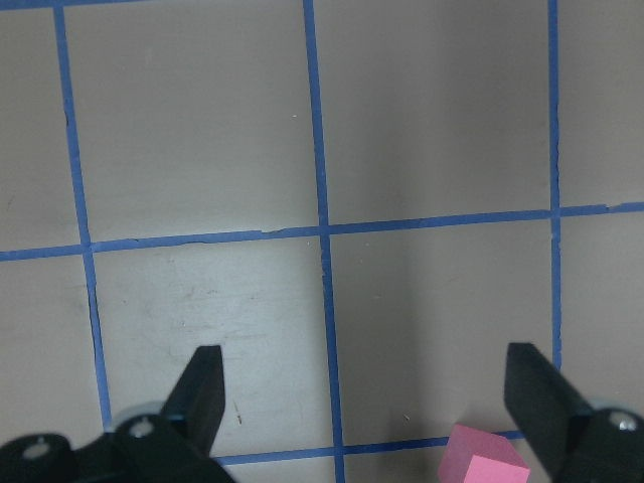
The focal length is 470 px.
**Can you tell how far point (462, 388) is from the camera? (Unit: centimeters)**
50.0 cm

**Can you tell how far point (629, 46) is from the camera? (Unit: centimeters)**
46.9 cm

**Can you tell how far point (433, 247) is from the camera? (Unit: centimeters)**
48.3 cm

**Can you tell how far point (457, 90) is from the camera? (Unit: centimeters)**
46.7 cm

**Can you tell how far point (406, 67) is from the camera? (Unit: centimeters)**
46.2 cm

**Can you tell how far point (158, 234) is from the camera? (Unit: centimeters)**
46.9 cm

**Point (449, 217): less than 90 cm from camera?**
Yes

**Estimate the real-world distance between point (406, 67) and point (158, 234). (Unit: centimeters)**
29.5 cm

